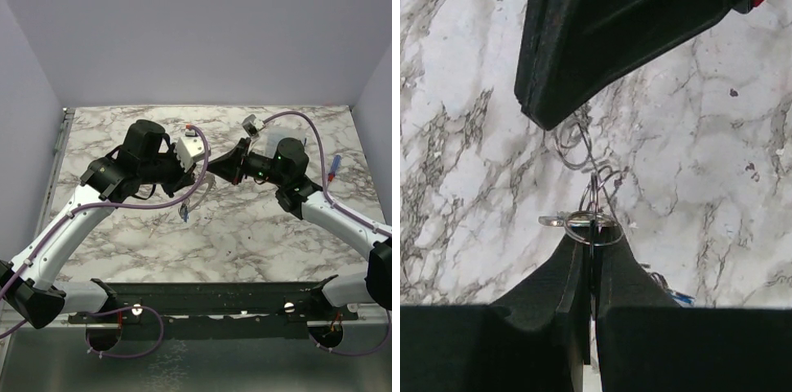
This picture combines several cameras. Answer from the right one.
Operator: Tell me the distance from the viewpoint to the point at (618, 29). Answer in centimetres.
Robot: 13.6
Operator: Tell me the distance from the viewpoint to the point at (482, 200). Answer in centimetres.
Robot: 43.6
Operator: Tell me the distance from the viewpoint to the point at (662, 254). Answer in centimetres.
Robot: 41.1
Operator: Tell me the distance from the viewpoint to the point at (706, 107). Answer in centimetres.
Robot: 41.6
